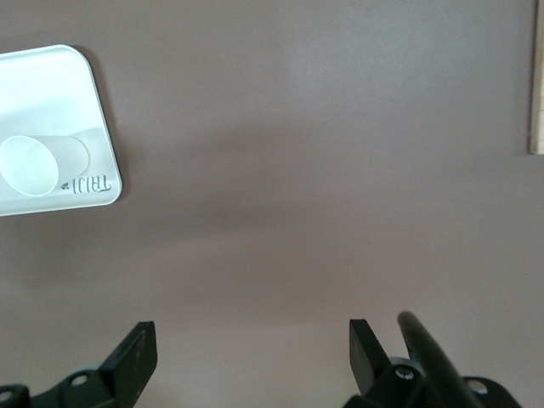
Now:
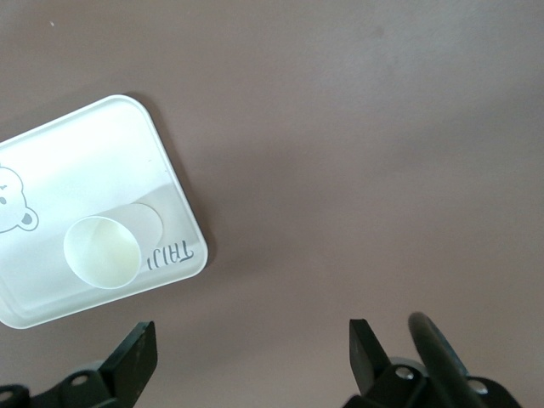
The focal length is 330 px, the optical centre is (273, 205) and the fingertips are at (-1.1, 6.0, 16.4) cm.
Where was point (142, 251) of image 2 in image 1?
[61, 172]
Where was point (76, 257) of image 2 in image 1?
[8, 166]
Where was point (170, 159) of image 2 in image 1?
[102, 107]
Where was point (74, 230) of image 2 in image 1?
[9, 144]
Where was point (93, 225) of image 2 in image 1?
[29, 145]
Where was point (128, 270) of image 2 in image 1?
[49, 186]
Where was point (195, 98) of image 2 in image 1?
[130, 62]
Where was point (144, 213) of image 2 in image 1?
[74, 146]
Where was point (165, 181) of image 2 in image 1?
[97, 124]
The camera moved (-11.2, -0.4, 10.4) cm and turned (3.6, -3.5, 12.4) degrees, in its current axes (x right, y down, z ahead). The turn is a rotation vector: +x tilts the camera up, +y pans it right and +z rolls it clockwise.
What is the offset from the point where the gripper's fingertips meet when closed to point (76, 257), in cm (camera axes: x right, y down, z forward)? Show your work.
Match in image 1: (8, 166)
Lens distortion: small, but there's too little parallax to triangulate reliably
Estimated depth ≈ 32.9 cm
Right of the camera ≈ -19.9 cm
Down from the camera ≈ 5.3 cm
Offset = (right, down, depth) − fingertips = (-19.9, 5.3, 32.9) − (-1.1, 6.0, 16.4) = (-18.8, -0.7, 16.5) cm
Between the fingers? no
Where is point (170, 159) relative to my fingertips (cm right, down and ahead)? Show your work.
Match in image 1: (102, 107)
Lens distortion: small
With the camera's turn undone = (102, 107) rotated by (-3.6, 3.5, -12.4) degrees = (115, 167)
Parallax in x = 115 − 170 = -55 px
Pixels from centre = 115 − 273 = -158 px
Depth = (focal length × move right − pixels from centre × move ahead) / parallax = (330 × (-11.2) − (-158) × 10.4) / (-55) = (-3696 − (-1643.2)) / (-55) = -2052.8 / (-55) = 37.3 cm
Right of the camera = (x − centre x) × depth / focal length = (170 − 273) × 37.3 / 330 = -11.6 cm
Down from the camera = (y − centre y) × depth / focal length = (159 − 205) × 37.3 / 330 = -5.2 cm
Offset = (right, down, depth) − fingertips = (-11.6, -5.2, 37.3) − (-1.1, 6.0, 16.4) = (-10.5, -11.2, 20.9) cm
Between the fingers? no
